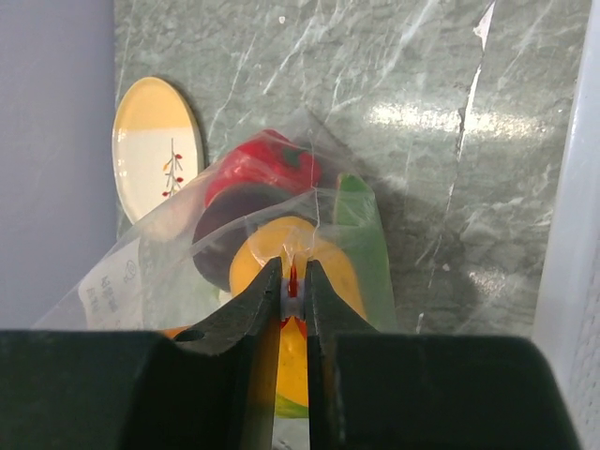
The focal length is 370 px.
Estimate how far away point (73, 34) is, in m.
0.51
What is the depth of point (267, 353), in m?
0.10
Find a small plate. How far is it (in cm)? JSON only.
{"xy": [157, 142], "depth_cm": 47.1}
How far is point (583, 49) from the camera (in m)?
0.12
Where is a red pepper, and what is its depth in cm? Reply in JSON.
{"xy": [267, 159], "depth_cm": 27.0}
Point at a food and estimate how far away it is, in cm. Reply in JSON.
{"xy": [291, 238], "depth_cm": 18.2}
